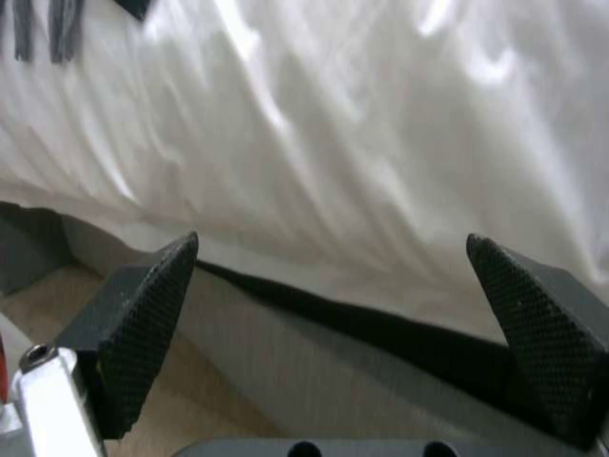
Which one is farther, camera-wise: the spot at (155, 225) or the spot at (377, 107)?
the spot at (155, 225)

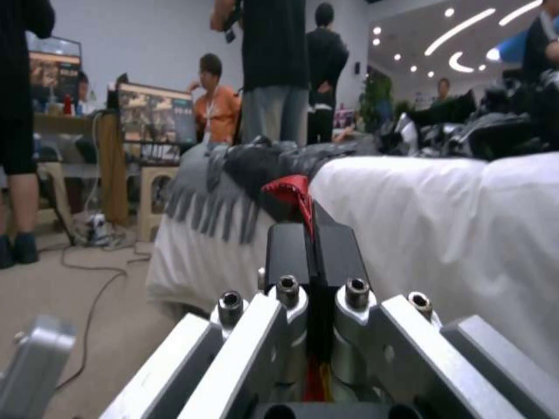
Which one is farther, camera-wise: the spot at (254, 262) or the spot at (530, 297)?
the spot at (254, 262)

